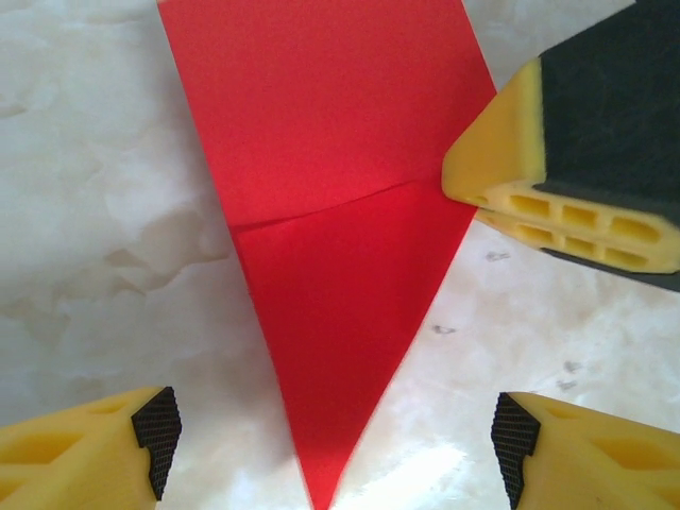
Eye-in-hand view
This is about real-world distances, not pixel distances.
The segment joining the point at <469, 274> and the point at <152, 493> has a length of 17 cm.
Between the point at <520, 434> and the point at <350, 342>, the object deeper in the scene is the point at <350, 342>.
The distance between the lens and the point at <152, 493> is 8 cm.
The picture puts the point at <563, 311> at a depth of 23 cm.
Depth comparison of the point at <469, 274> and the point at <360, 252>: the farther is the point at <469, 274>.
